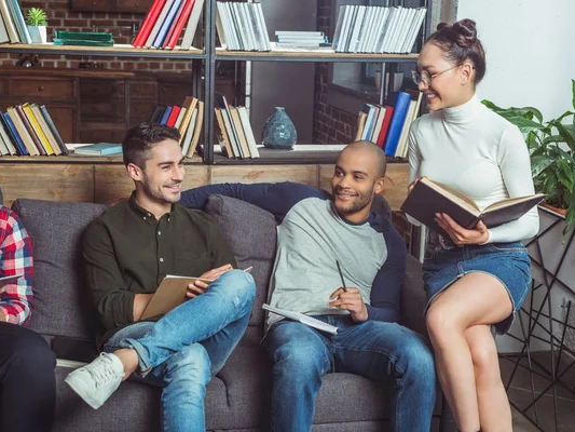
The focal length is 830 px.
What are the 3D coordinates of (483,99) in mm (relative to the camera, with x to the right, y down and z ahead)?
(807, -477, 3418)

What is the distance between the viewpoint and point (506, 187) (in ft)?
8.00

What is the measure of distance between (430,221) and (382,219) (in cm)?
41

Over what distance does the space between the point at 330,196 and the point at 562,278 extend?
0.91m

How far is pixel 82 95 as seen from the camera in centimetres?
634

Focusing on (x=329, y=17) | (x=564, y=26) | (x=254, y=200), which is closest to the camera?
(x=254, y=200)

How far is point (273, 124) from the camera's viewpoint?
3.62 meters

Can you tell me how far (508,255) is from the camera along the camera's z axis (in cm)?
240

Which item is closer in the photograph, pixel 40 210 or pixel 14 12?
pixel 40 210

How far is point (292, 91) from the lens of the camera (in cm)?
648

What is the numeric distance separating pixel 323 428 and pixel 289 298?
41 cm

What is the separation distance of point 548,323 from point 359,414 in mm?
1332

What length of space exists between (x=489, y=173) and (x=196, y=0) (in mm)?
1505

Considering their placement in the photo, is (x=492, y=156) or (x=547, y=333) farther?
(x=547, y=333)

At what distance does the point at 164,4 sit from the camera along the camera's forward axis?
3.31 meters

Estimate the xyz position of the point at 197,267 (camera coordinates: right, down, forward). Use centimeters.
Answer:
(-28, 16, 258)

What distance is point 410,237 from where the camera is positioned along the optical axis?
12.5 feet

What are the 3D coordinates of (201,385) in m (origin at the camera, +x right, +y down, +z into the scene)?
(-0.23, 0.45, 2.21)

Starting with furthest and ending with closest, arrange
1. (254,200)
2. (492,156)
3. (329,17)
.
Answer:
(329,17), (254,200), (492,156)

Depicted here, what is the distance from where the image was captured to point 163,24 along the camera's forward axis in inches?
131

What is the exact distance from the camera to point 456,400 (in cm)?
223

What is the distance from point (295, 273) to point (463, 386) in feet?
2.20

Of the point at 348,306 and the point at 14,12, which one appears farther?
the point at 14,12
